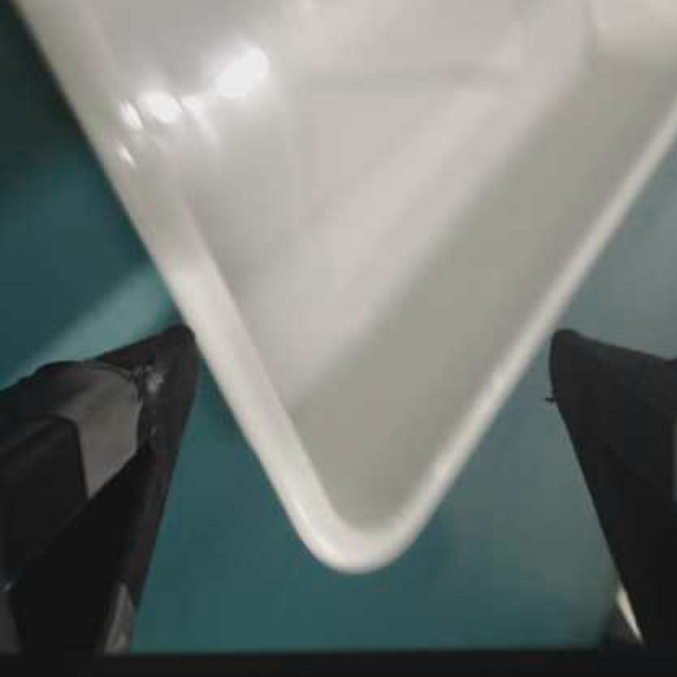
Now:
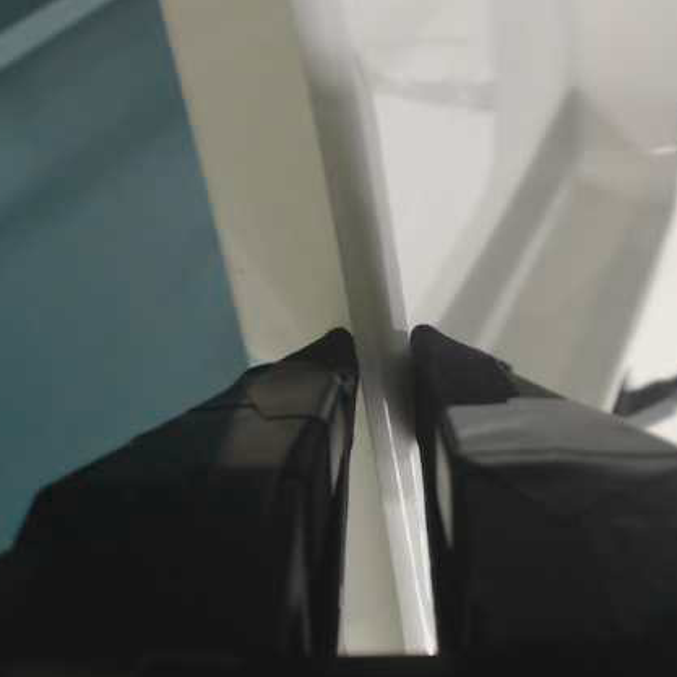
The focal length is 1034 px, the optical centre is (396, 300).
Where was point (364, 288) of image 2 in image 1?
moved
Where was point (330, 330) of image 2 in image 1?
moved
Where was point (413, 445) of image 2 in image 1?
moved
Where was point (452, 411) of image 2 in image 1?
on the gripper
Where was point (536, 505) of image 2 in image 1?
on the gripper
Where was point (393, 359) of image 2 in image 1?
moved
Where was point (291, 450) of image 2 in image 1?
on the gripper
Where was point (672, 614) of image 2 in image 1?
on the gripper
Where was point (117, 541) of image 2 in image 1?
on the gripper
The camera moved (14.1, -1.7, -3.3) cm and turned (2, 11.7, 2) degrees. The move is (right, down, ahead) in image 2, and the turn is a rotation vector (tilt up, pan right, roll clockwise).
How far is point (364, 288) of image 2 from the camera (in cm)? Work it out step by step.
Match in image 1: it moved, so can't triangulate
Estimated depth ≈ 15.1 cm
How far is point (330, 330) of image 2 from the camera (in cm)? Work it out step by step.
Match in image 1: it moved, so can't triangulate
Estimated depth ≈ 16.0 cm
